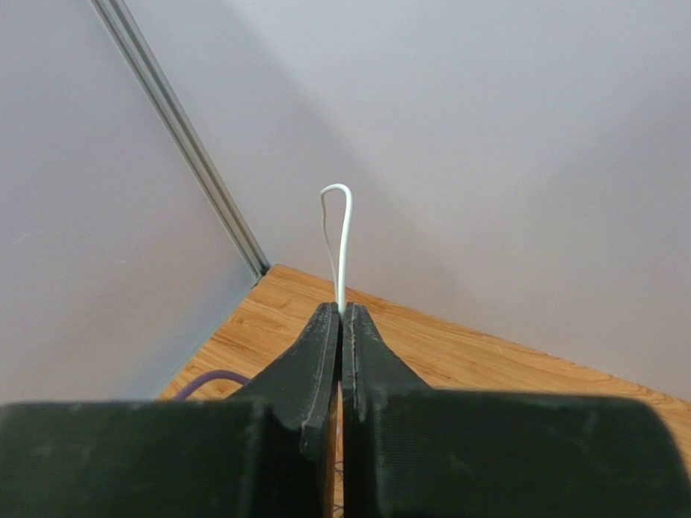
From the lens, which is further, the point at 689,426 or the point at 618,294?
the point at 689,426

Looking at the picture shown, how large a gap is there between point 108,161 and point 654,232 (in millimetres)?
732

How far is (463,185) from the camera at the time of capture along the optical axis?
563mm

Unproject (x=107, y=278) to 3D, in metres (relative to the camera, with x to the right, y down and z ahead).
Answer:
(-0.391, 0.032, 0.777)

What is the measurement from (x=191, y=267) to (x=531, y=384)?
62.3 cm

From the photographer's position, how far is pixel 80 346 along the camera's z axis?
30.12 inches

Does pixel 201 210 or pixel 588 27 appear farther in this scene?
pixel 201 210

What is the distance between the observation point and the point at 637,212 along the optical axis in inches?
18.09

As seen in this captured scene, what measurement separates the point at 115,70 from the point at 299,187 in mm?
326

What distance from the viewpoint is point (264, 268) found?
103.6 centimetres

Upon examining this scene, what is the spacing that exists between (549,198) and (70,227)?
2.174ft

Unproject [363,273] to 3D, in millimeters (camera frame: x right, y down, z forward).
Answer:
(32, 26, 844)

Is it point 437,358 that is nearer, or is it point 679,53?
point 679,53

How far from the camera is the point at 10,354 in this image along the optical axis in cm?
68.4

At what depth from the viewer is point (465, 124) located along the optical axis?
499 millimetres

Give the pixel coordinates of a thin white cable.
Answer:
(343, 233)

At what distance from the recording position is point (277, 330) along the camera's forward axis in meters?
0.888

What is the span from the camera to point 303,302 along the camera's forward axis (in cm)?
91.8
